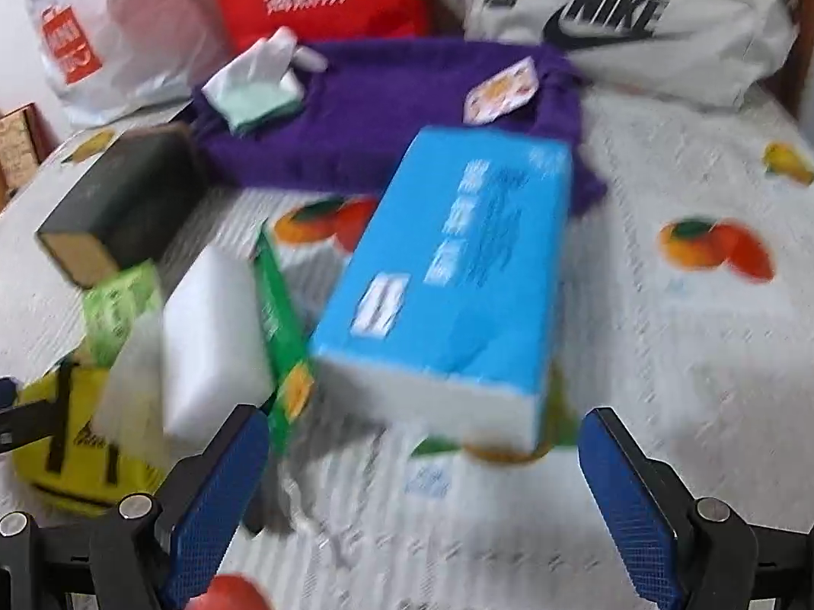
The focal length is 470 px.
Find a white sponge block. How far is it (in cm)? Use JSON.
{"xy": [213, 349], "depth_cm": 17.3}
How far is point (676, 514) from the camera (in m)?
0.069
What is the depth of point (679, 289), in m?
0.237
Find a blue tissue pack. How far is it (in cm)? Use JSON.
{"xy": [453, 265], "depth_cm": 18.7}
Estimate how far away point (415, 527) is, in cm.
17.3
